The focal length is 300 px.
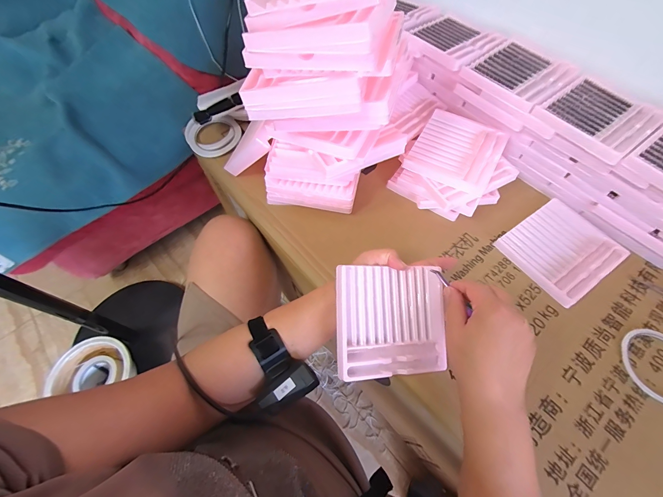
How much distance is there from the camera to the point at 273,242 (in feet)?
1.676

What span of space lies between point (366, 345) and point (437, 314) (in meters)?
0.108

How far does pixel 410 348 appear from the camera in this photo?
0.367 meters

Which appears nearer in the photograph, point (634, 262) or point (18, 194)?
point (634, 262)

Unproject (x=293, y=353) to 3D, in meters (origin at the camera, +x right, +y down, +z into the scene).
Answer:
(-0.047, 0.131, 0.369)

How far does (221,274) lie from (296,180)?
0.197 m

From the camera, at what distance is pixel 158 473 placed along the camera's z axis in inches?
8.98

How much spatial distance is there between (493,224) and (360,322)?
29.7 cm

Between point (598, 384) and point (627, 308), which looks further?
point (627, 308)

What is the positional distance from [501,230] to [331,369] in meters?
0.606

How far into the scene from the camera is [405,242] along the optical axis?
488 mm

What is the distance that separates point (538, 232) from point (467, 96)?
0.845ft

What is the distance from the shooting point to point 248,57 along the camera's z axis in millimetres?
312

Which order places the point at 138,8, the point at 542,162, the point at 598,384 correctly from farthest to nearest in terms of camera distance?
the point at 138,8 → the point at 542,162 → the point at 598,384

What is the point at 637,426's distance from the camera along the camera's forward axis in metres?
0.343

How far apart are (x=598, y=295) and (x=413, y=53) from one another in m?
0.489

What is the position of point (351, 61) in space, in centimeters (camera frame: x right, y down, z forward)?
(1.9, -18.1, 28.9)

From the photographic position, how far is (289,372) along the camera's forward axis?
351 millimetres

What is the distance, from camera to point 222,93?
0.559 metres

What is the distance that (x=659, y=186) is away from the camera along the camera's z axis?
386 millimetres

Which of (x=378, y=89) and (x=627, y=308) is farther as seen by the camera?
(x=627, y=308)

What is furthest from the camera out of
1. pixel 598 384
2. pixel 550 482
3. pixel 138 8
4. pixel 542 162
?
pixel 138 8

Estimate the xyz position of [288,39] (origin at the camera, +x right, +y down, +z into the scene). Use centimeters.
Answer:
(-4.1, -20.3, 28.8)
